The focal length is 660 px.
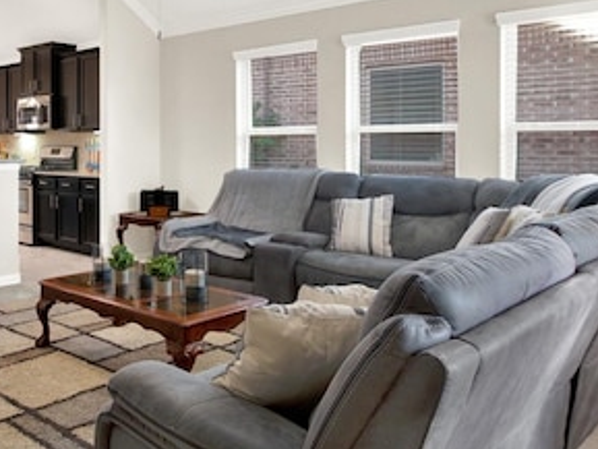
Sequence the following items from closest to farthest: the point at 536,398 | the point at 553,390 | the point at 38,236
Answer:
the point at 536,398
the point at 553,390
the point at 38,236

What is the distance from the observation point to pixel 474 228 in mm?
3976

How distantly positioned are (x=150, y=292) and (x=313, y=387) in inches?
83.3

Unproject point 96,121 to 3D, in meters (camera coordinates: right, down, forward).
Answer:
(-2.37, -1.20, 7.35)

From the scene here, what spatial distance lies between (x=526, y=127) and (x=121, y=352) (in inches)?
125

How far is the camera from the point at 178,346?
3.16 meters

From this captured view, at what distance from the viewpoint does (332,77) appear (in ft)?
18.5

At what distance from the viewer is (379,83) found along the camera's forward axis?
18.2 feet

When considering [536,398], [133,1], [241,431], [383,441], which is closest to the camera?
[383,441]

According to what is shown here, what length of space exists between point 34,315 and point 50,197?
11.1 feet

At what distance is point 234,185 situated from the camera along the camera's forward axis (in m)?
5.64

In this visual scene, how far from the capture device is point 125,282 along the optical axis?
3.66 metres

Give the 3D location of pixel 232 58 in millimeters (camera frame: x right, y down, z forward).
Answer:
(-646, -1600, 6230)

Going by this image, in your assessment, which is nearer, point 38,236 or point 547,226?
point 547,226

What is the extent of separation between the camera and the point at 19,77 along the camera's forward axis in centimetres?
823

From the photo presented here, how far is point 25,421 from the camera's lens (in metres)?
2.86

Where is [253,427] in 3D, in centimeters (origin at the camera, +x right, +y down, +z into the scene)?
(-12, 48, 164)

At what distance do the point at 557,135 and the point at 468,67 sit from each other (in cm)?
76

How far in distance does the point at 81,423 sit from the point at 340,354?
169cm

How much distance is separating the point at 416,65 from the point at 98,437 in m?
4.17

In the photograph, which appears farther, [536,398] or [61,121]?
[61,121]

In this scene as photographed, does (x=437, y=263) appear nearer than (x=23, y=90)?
Yes

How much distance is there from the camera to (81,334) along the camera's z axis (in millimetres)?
4125
